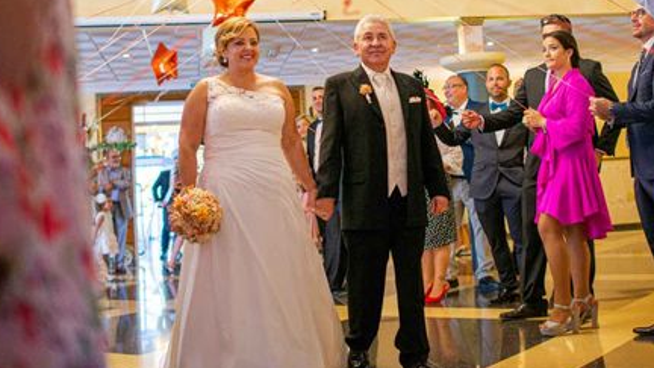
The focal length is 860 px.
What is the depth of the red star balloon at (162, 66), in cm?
637.5
